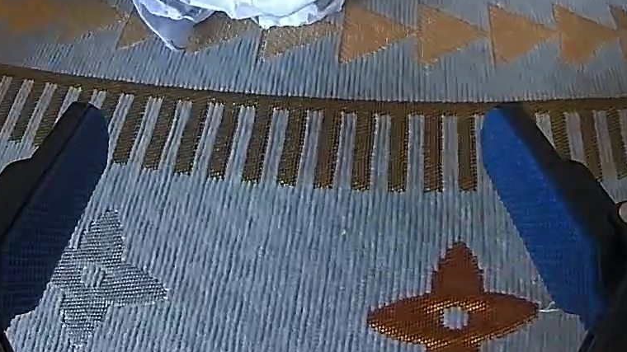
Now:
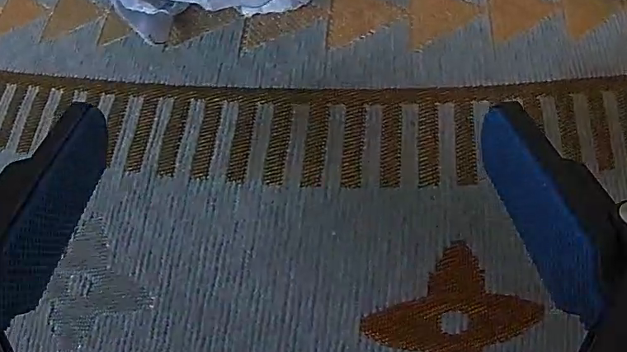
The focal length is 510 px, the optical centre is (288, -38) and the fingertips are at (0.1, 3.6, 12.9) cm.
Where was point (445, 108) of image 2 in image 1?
[449, 120]
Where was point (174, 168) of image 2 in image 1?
[192, 166]
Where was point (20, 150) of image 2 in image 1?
[33, 145]
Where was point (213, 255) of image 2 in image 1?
[227, 251]
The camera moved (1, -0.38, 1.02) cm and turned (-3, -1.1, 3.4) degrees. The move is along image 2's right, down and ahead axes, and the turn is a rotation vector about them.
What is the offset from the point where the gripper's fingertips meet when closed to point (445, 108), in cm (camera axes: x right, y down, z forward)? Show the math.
Same point in image 1: (449, 120)
Lens distortion: too large to triangulate
Depth by eye ≈ 13.7 cm
Right of the camera ≈ 4.5 cm
Down from the camera ≈ 4.2 cm
From the fingertips = (right, down, depth) − fingertips = (4.5, 4.2, 13.7) − (0.1, 3.6, 12.9) = (4.4, 0.6, 0.8) cm
Between the fingers? maybe
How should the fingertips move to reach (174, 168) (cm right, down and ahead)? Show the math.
Same point in image 1: (192, 166)
Lens distortion: too large to triangulate
Depth by eye ≈ 13.4 cm
Right of the camera ≈ -3.2 cm
Down from the camera ≈ 5.8 cm
From the fingertips = (right, down, depth) − fingertips = (-3.2, 5.8, 13.4) − (0.1, 3.6, 12.9) = (-3.3, 2.2, 0.5) cm
Between the fingers? no
